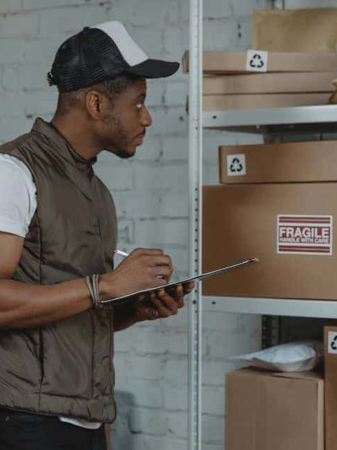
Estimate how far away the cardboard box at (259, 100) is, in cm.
279.0
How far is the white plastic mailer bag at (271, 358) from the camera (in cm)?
280.7
